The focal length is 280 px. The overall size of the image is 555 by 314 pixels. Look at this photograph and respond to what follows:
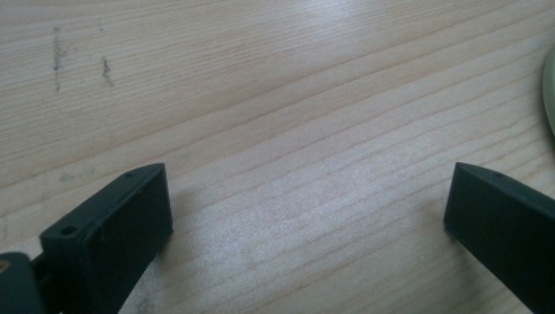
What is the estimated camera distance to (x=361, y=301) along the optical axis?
86 millimetres

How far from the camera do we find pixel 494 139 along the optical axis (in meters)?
0.112

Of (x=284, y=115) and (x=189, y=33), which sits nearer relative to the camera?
(x=284, y=115)

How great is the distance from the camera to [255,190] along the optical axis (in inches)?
4.01

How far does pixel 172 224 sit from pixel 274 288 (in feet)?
0.128

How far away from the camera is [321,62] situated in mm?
129

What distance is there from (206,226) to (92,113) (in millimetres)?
70

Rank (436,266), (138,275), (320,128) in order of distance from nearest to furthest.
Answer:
1. (138,275)
2. (436,266)
3. (320,128)

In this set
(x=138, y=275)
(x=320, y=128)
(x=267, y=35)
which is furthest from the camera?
(x=267, y=35)

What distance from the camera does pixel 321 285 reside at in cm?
8.8

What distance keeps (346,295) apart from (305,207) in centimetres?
3.0

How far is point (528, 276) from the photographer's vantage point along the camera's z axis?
6.2cm

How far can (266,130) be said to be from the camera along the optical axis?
0.113 metres

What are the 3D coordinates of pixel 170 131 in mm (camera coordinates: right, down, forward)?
(-42, -10, 112)

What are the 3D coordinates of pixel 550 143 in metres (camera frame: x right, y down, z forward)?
(0.108, -0.005, 0.111)

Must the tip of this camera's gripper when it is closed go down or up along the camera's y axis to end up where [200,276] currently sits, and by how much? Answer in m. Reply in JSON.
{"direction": "down", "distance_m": 0.031}

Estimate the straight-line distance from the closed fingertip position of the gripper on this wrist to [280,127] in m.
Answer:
0.020

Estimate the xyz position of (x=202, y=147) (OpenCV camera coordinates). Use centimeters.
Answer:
(-2.8, -0.4, 10.9)

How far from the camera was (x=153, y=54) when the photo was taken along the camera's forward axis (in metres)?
0.130

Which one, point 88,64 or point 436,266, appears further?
point 88,64

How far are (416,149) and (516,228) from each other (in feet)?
0.163

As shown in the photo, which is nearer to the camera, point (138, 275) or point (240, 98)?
point (138, 275)

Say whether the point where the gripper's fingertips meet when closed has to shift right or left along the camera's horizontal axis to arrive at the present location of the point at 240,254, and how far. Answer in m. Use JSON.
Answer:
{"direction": "left", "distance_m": 0.022}

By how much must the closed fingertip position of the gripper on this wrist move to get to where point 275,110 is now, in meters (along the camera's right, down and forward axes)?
(-0.011, -0.026, 0.004)

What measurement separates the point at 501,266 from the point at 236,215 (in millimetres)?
75

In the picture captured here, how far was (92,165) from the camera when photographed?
105mm
